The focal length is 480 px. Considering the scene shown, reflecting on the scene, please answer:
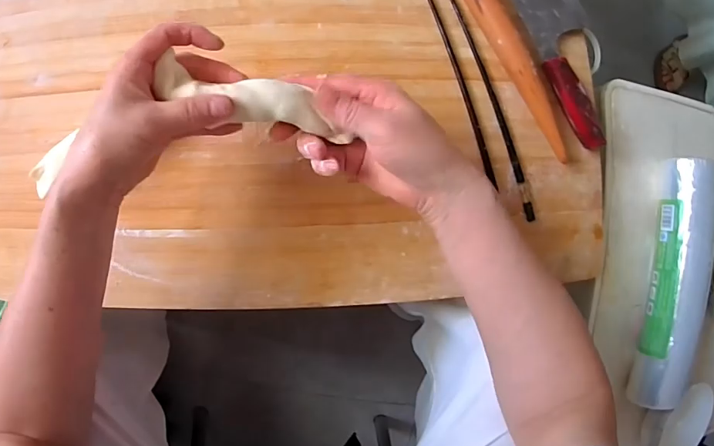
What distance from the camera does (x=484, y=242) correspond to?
1.102 ft

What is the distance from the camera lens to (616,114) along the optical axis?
51.3 centimetres

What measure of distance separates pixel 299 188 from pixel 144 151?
6.29 inches

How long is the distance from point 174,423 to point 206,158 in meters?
0.638

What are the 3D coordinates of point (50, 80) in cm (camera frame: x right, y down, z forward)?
(-28.4, -13.2, 36.3)

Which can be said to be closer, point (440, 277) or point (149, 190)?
point (149, 190)

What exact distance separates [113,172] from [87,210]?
0.108 ft

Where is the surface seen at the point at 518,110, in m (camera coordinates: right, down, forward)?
(0.167, -0.107, 0.452)

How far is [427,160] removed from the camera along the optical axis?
32.4cm

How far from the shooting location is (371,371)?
926mm

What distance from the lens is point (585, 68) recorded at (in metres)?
0.462

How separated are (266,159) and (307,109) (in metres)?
0.099

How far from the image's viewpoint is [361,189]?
1.403 feet

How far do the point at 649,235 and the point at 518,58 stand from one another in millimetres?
313

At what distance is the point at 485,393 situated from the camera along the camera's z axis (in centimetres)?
40.8

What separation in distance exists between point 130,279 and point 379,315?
58.6 centimetres

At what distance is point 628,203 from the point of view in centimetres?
52.5

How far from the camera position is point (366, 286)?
1.394 ft

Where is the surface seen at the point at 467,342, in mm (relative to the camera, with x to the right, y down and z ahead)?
(114, 120, 461)
